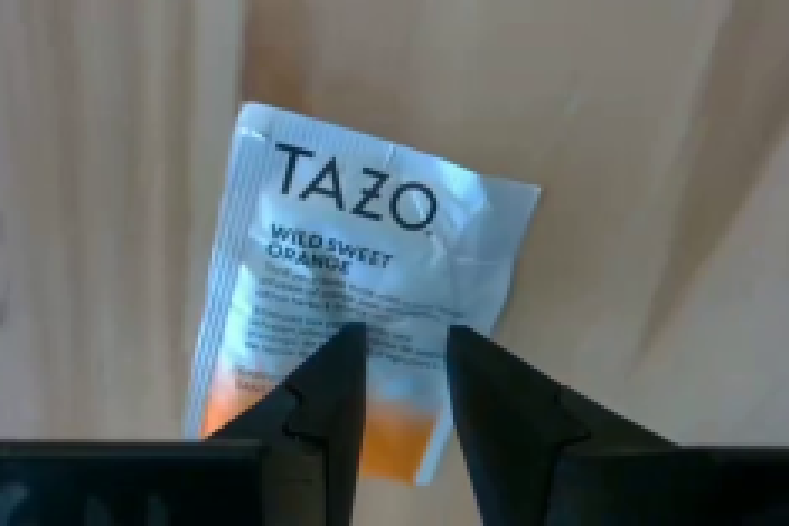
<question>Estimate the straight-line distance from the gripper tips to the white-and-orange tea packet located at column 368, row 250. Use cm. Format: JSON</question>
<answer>{"value_cm": 2.6}</answer>
